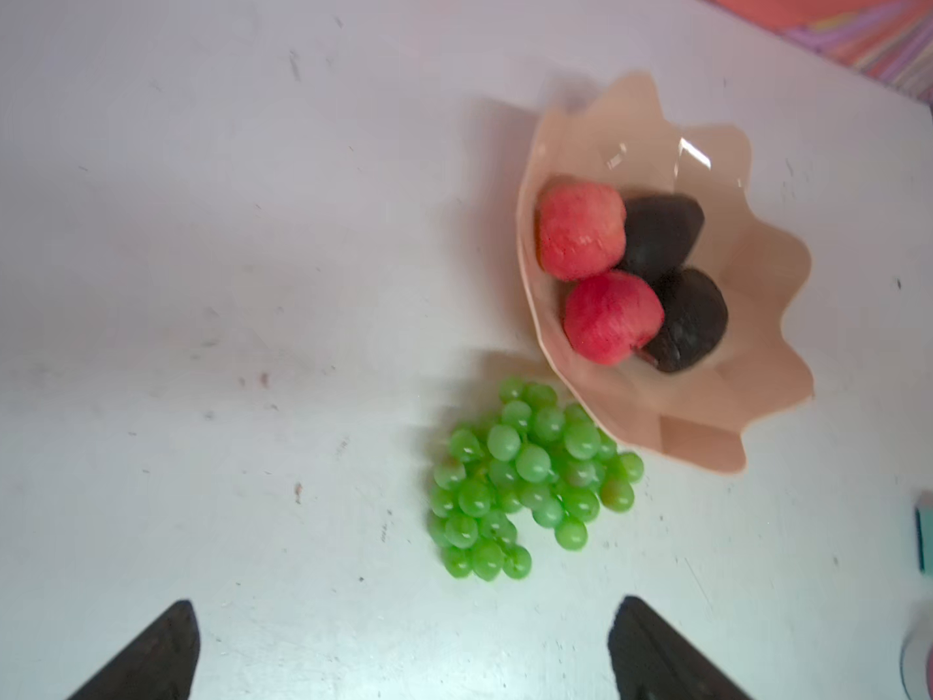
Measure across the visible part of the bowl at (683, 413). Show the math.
Actual size ~ 23.6 cm
Edges: (573, 113), (745, 428)
Apparent size = sqrt((745 - 573)**2 + (428 - 113)**2) = 359 px
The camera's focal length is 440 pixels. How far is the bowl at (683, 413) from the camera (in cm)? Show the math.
Depth = focal length * actual size / apparent size = 440 * 23.6 / 359 = 28.9 cm
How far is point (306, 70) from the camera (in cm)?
29.5
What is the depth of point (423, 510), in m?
0.273
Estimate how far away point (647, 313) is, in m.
0.273
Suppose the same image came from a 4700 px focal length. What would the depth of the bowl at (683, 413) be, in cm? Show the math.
Depth = focal length * actual size / apparent size = 4700 * 23.6 / 359 = 309.0 cm
